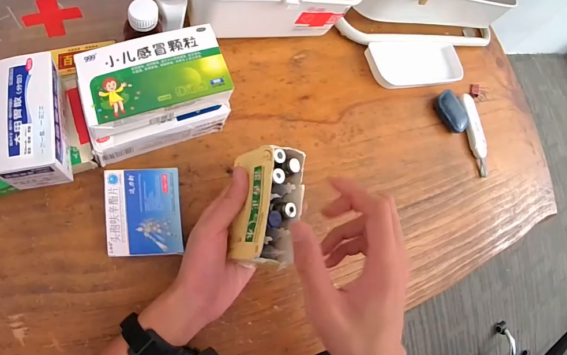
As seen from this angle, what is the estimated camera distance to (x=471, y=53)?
0.618 meters

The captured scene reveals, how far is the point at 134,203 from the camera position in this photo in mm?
332

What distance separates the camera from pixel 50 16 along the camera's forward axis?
0.905 feet

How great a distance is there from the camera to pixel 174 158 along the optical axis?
1.240 ft

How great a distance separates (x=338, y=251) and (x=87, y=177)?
0.877ft

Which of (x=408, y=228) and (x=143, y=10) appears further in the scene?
(x=408, y=228)

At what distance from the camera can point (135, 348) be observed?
275mm

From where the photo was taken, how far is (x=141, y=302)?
13.23 inches

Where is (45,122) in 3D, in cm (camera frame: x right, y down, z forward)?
(-19.1, -4.1, 23.6)

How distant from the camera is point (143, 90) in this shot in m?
0.290

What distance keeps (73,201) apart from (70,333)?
0.478ft

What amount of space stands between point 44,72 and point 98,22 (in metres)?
0.166

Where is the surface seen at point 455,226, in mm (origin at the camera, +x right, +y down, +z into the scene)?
(266, 80, 500)

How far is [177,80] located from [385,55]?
32.5 centimetres

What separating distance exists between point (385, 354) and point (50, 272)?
0.329 meters

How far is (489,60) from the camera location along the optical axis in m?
0.643

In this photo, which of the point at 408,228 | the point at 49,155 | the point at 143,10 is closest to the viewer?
the point at 49,155

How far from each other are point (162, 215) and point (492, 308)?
5.793 ft

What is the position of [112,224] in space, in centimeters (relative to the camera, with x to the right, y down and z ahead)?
(-16.7, 5.0, 32.1)

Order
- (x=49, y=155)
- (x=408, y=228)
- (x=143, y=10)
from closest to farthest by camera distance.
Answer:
(x=49, y=155) < (x=143, y=10) < (x=408, y=228)

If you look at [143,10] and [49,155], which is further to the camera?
[143,10]

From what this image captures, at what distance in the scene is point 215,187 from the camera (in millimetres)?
386
